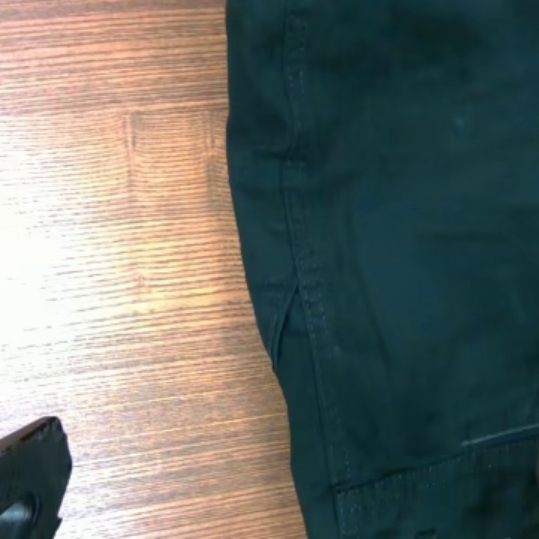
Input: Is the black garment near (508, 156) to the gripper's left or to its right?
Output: Right.
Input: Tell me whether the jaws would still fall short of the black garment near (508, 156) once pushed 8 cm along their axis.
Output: Yep.
